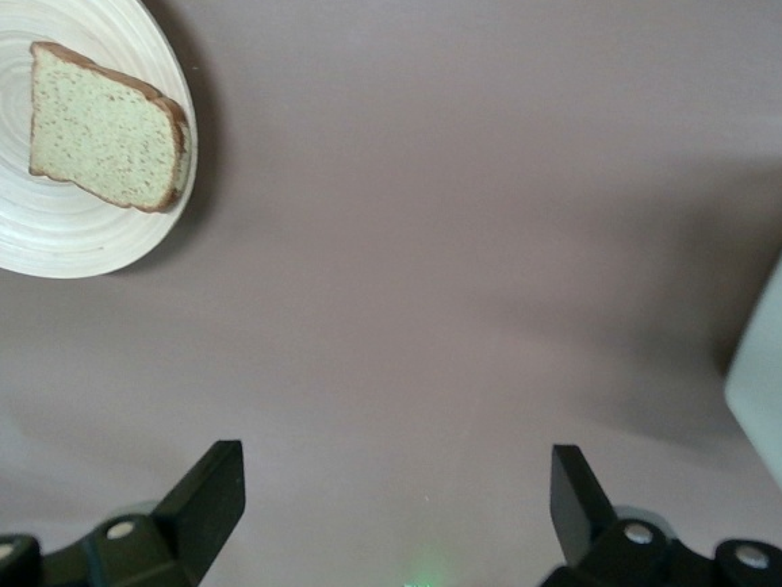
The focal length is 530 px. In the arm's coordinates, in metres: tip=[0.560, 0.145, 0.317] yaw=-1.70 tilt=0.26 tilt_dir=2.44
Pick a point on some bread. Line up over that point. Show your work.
Bread: pixel (106, 134)
Going straight down, the gripper lands at: (471, 213)
Gap right in the image: about -0.319 m
Gap up in the image: about 0.072 m
Image right, in the arm's axes = (cos(yaw), sin(yaw)) = (cos(-1.70), sin(-1.70)) = (-0.129, -0.992)
Image up, in the arm's axes = (-sin(yaw), cos(yaw)) = (0.992, -0.129)
Move = gap right * image right + gap up * image up = -0.319 * (-0.129, -0.992) + 0.072 * (0.992, -0.129) = (0.113, 0.307) m
Goal = tip + move = (0.560, 0.145) + (0.113, 0.307) = (0.673, 0.452) m
Distance to move = sqrt(0.113^2 + 0.307^2) = 0.327 m
Lined up to begin with (within 0.02 m)? 0.327 >= 0.02, so no
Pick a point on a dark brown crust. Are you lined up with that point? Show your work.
Dark brown crust: pixel (172, 110)
Going straight down, the gripper lands at: (471, 213)
Gap right in the image: about -0.248 m
Gap up in the image: about 0.092 m
Image right, in the arm's axes = (cos(yaw), sin(yaw)) = (cos(-1.70), sin(-1.70)) = (-0.129, -0.992)
Image up, in the arm's axes = (-sin(yaw), cos(yaw)) = (0.992, -0.129)
Move = gap right * image right + gap up * image up = -0.248 * (-0.129, -0.992) + 0.092 * (0.992, -0.129) = (0.123, 0.234) m
Goal = tip + move = (0.560, 0.145) + (0.123, 0.234) = (0.683, 0.379) m
Distance to move = sqrt(0.123^2 + 0.234^2) = 0.264 m
Lined up (within 0.02 m)? 0.264 >= 0.02, so no
